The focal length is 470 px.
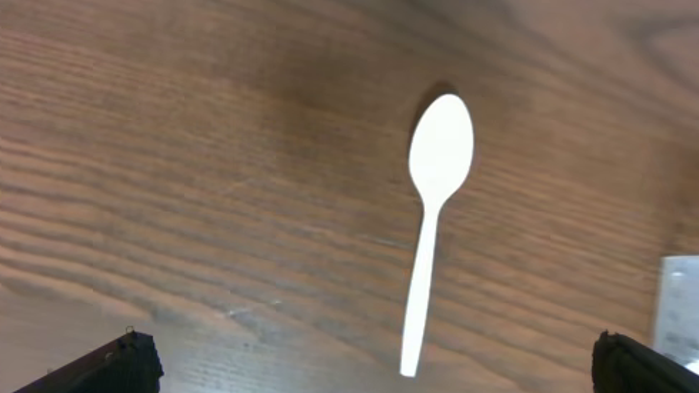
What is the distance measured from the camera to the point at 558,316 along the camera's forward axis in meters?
0.289

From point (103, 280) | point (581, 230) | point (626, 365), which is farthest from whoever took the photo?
point (581, 230)

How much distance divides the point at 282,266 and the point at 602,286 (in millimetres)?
205

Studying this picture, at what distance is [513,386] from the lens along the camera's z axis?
0.282 metres

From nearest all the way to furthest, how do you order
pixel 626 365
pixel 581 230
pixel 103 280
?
pixel 626 365 → pixel 103 280 → pixel 581 230

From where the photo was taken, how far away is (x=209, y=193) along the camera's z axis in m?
0.276

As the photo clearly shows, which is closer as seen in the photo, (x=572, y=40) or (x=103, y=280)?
(x=103, y=280)

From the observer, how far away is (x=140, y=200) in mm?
272

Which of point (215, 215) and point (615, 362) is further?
point (215, 215)

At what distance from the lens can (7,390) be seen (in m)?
0.257

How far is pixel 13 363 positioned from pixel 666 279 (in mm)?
392

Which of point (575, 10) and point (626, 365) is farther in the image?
point (575, 10)

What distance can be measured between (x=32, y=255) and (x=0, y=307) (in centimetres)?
3.2

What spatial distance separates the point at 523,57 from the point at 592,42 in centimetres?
5.2

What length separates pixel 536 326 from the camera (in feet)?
0.941

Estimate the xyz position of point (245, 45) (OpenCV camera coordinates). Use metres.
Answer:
(-0.063, -0.092, 0.286)

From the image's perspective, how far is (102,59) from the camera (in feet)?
0.910

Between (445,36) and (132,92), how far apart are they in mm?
195

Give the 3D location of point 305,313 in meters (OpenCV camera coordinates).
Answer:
(-0.026, 0.069, 0.275)

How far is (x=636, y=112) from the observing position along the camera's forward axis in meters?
0.306

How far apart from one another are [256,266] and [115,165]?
10.0cm

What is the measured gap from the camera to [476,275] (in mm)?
286

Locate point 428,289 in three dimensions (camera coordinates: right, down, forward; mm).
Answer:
(48, 57, 282)
